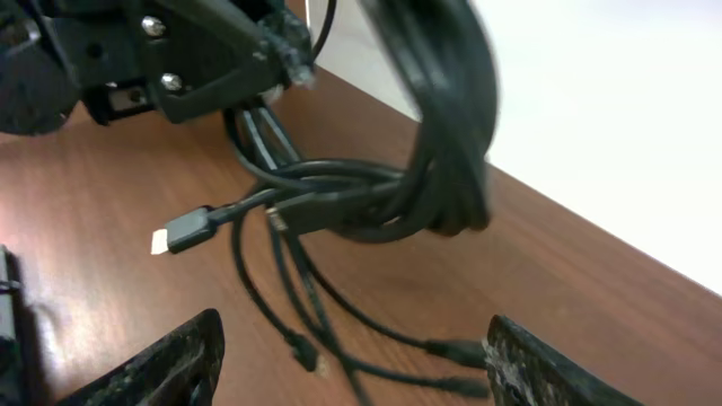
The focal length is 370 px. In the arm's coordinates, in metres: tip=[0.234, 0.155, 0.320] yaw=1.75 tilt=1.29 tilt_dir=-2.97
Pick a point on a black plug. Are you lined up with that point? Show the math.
Black plug: pixel (465, 351)
Where the gripper would land if it went straight down: below the image
Error right in the image ≈ 0.135 m
Error up in the image ≈ 0.167 m
Image right, in the arm's axes = (cos(yaw), sin(yaw)) = (cos(1.75), sin(1.75)) = (-0.178, 0.984)
Image up, in the arm's axes = (-sin(yaw), cos(yaw)) = (-0.984, -0.178)
Move = error right × image right + error up × image up = 0.135 × (-0.178, 0.984) + 0.167 × (-0.984, -0.178) = (-0.188, 0.103) m
Goal = tip + move = (0.234, 0.155) + (-0.188, 0.103) = (0.046, 0.258) m
Length of the move = √((-0.188)² + 0.103²) = 0.214 m
Lined up (within 0.02 m)? 0.214 ≥ 0.02, so no
